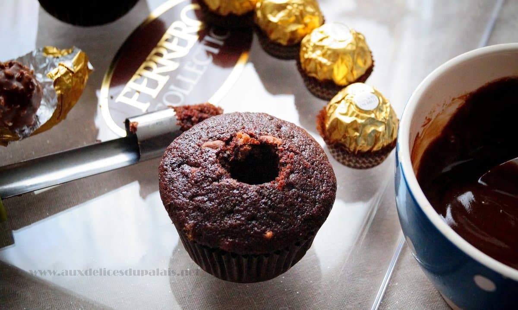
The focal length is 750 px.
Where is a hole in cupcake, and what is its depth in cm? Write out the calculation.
Pixel: (253, 158)
Opposite edges: (227, 158), (278, 159)
Apparent span = sqrt((278 - 227)^2 + (159 - 158)^2) = 51 px
Actual span ≈ 2.1 cm
Depth = focal length * actual span / apparent span = 750 * 2.1 / 51 = 30.9 cm
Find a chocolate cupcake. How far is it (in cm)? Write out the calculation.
Pixel: (246, 195)
Opposite edges: (162, 159), (321, 224)
Apparent span = sqrt((321 - 162)^2 + (224 - 159)^2) = 172 px
Actual span ≈ 6.9 cm
Depth = focal length * actual span / apparent span = 750 * 6.9 / 172 = 30.1 cm
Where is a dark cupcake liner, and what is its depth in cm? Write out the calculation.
Pixel: (245, 262)
Opposite edges: (191, 257), (298, 260)
Apparent span = sqrt((298 - 191)^2 + (260 - 257)^2) = 107 px
Actual span ≈ 4.4 cm
Depth = focal length * actual span / apparent span = 750 * 4.4 / 107 = 30.8 cm
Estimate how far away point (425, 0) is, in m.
0.428
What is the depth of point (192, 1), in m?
0.414
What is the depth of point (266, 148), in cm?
31.3
